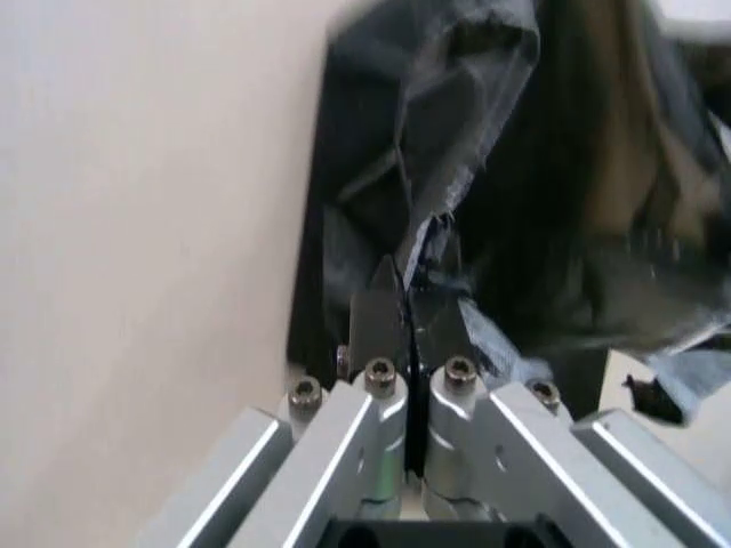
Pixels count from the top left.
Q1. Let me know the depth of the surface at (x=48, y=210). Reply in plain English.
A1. The surface at (x=48, y=210) appears at a camera distance of 30.5 cm.

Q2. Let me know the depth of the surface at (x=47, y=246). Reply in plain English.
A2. The surface at (x=47, y=246) appears at a camera distance of 31.3 cm.

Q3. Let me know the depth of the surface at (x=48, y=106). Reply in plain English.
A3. The surface at (x=48, y=106) appears at a camera distance of 28.4 cm.

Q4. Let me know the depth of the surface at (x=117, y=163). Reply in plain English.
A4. The surface at (x=117, y=163) appears at a camera distance of 30.8 cm.

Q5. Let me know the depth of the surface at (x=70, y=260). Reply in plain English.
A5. The surface at (x=70, y=260) appears at a camera distance of 32.1 cm.

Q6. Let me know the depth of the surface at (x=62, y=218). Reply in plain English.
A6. The surface at (x=62, y=218) appears at a camera distance of 30.9 cm.

